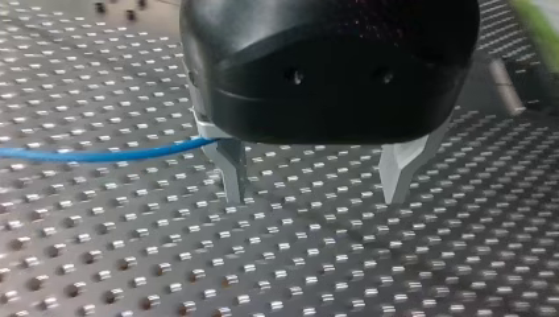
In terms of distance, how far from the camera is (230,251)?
252 mm

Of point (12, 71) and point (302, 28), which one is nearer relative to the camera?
point (302, 28)

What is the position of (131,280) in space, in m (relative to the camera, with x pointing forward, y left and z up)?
(0.226, 0.085, -0.063)

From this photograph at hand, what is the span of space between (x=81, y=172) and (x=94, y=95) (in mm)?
78

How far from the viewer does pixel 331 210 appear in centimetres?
29.1

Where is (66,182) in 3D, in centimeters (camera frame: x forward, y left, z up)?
(25.8, 13.9, -1.0)

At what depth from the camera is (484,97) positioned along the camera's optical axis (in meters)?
0.439

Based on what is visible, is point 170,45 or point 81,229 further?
point 170,45

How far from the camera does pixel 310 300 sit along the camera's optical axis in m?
0.242

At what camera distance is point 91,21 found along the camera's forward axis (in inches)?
14.89

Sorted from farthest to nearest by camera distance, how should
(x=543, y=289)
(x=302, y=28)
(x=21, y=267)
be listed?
(x=543, y=289)
(x=21, y=267)
(x=302, y=28)

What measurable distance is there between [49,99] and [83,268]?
149 millimetres

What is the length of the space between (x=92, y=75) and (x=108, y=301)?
0.195 meters

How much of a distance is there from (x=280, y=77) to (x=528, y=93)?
476mm

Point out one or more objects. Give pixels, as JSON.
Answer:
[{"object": "cable", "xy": [98, 155]}]

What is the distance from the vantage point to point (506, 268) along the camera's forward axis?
29.1 centimetres

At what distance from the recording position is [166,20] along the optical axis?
15.98 inches

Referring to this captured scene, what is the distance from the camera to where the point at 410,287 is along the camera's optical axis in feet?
0.864
